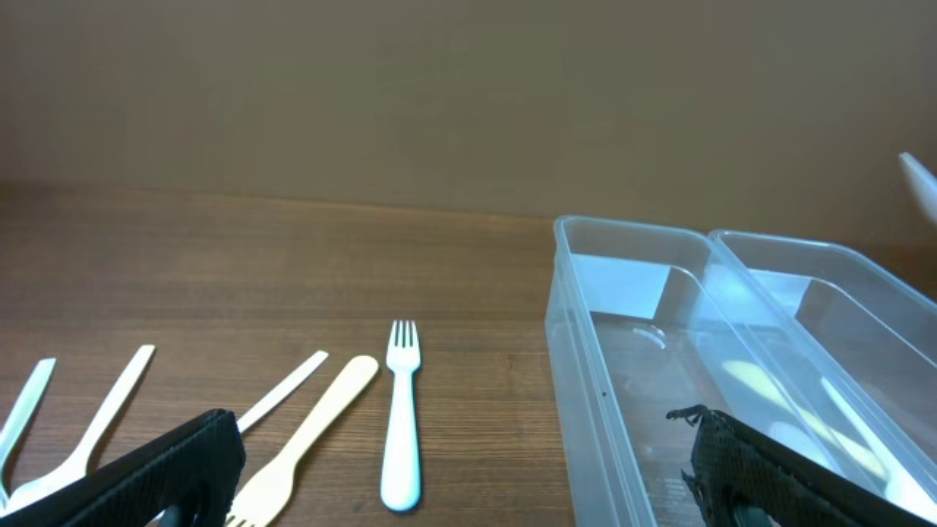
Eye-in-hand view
(1) Determine the lateral and vertical displacement of the end effector required to align it with the white fork @ (401, 447) in the end effector's frame. Report lengths in cm. Use signs: + is right and down.
Solution: -4.2, +15.7
(2) Looking at this photo, what's the depth of the white fork @ (401, 447)? Report lengths in cm.
Solution: 29.2
